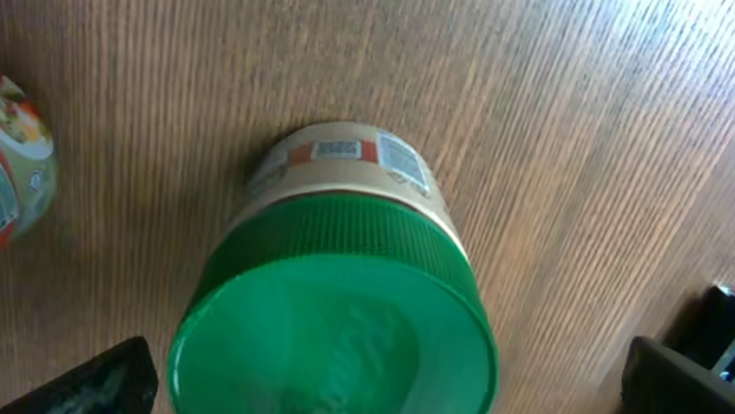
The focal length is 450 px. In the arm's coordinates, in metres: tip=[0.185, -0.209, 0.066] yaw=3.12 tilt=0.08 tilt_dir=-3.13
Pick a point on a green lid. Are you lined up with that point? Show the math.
Green lid: at (335, 351)
Where the gripper would land: (393, 361)
Offset right in the picture ≈ -0.011 m
Offset up in the picture ≈ 0.009 m
Picture right, in the arm's axes = (cos(yaw), sin(yaw)) = (cos(3.12), sin(3.12)) = (-1.000, 0.022)
Picture up, in the arm's axes = (-sin(yaw), cos(yaw)) = (-0.022, -1.000)
Move = offset right * picture right + offset up * picture up = -0.011 * (-1.000, 0.022) + 0.009 * (-0.022, -1.000) = (0.011, -0.009) m
Goal = tip + move = (0.185, -0.209) + (0.011, -0.009) = (0.196, -0.218) m
Length of the move = sqrt(0.011^2 + (-0.009)^2) = 0.014 m
Lined up (within 0.02 m)? 0.014 < 0.02, so yes
